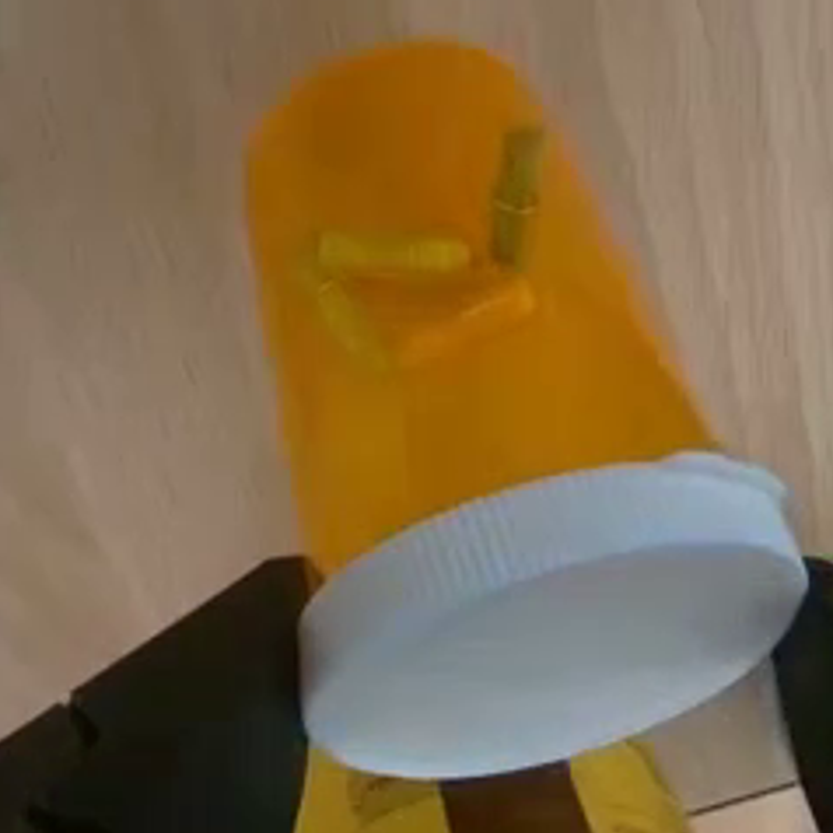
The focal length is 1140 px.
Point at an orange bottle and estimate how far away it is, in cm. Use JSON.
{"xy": [554, 558], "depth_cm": 7.9}
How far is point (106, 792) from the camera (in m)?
0.062
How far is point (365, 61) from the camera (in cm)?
13.3
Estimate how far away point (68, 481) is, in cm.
17.4
